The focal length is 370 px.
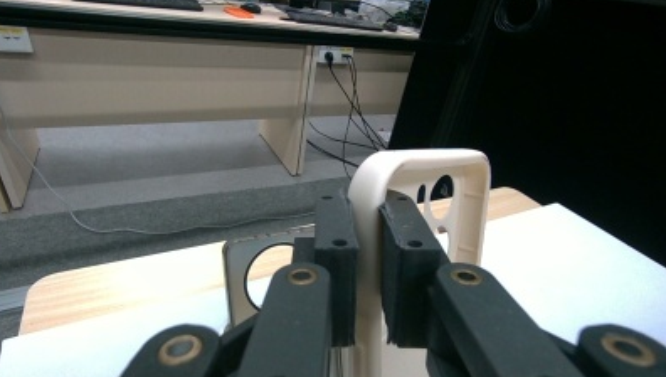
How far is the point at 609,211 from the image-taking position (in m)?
1.097

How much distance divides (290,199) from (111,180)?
835 millimetres

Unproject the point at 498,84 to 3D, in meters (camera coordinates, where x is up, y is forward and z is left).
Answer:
(0.385, 1.362, -0.616)

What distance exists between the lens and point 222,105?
1.594 m

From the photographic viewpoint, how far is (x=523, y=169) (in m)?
1.318

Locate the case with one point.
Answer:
[421,194]

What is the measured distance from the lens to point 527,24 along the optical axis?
3.923 feet

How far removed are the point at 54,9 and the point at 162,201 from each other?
87.0 cm

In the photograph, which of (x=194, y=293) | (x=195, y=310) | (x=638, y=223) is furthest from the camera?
(x=638, y=223)

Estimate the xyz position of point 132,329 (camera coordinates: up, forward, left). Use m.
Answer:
(-0.132, 0.338, 0.189)

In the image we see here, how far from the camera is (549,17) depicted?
117.0 centimetres

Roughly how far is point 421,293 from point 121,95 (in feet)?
5.283

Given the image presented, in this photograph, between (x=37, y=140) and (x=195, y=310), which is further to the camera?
(x=37, y=140)

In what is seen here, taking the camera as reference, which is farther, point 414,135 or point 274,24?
point 414,135

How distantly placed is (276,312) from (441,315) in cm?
3.1

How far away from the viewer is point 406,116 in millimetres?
1591

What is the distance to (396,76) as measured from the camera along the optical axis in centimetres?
183.9

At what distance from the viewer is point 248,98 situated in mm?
1622
